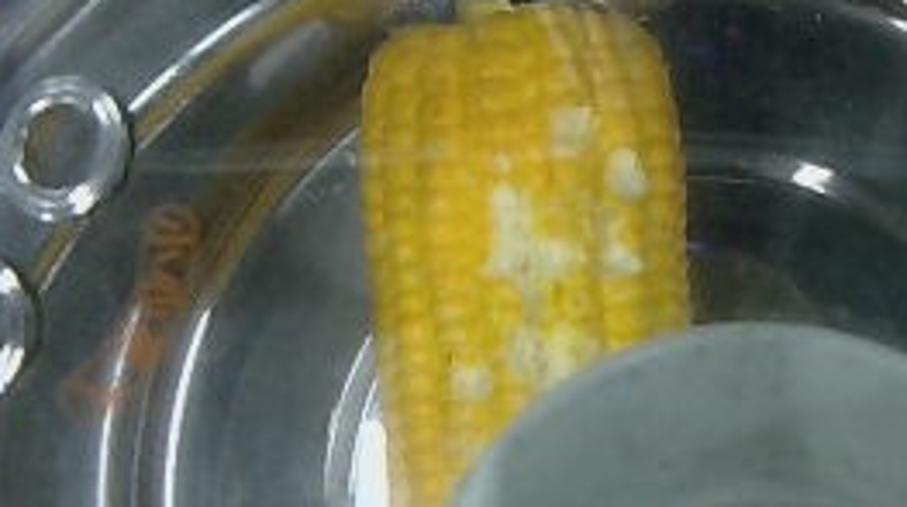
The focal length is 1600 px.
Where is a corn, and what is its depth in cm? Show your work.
Location: (519, 125)
Opposite edges: (373, 288), (682, 264)
Span in pixels = √((682 − 373)² + (288 − 264)²) = 310 px
Physical span ≈ 4.6 cm
Depth = focal length × physical span / span in pixels = 1600 × 4.6 / 310 = 23.7 cm
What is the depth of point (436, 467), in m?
0.235
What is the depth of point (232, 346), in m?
0.245
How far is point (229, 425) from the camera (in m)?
0.248
